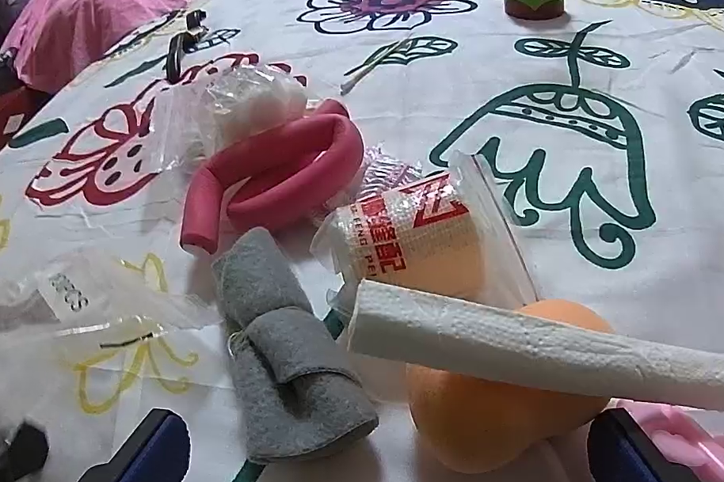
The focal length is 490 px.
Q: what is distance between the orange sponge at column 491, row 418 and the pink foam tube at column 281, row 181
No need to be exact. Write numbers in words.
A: thirteen centimetres
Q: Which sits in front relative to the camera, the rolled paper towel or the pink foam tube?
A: the rolled paper towel
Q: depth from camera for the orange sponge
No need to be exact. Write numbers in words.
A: ten centimetres
